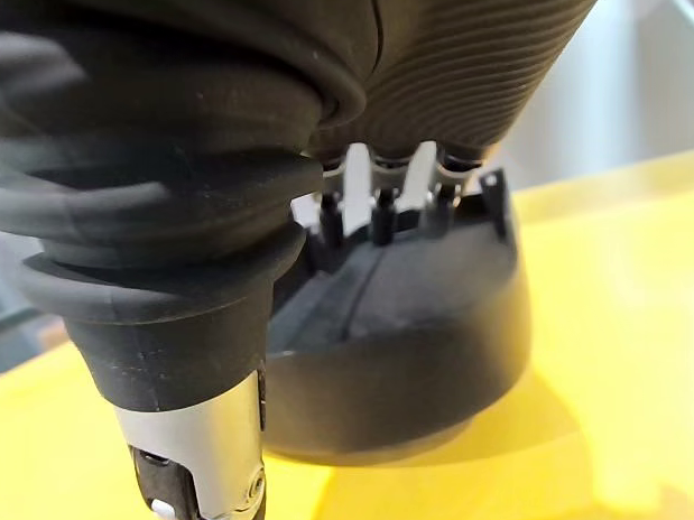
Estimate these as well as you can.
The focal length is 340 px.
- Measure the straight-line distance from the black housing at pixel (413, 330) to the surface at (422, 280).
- 24 millimetres.
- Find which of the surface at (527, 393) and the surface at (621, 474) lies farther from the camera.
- The surface at (527, 393).
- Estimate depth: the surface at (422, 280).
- 139 millimetres.
